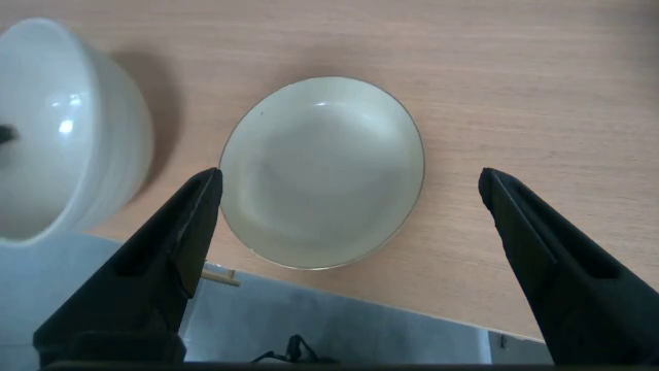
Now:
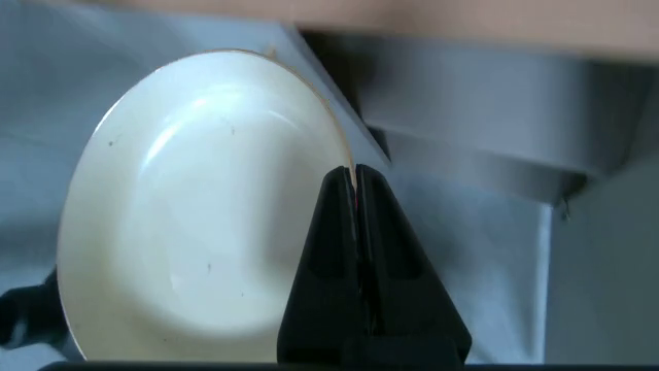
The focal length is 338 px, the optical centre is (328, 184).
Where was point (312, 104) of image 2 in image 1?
moved
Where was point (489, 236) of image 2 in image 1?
[441, 338]
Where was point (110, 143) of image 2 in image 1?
moved
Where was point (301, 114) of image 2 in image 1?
moved
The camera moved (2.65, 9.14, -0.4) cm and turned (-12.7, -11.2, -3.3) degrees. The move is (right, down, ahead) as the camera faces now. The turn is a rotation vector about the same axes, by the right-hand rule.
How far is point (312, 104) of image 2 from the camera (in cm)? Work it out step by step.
Same point in image 1: it moved, so can't triangulate
Estimated depth ≈ 15.5 cm
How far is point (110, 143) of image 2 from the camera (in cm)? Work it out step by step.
Same point in image 1: it moved, so can't triangulate
Estimated depth ≈ 18.1 cm
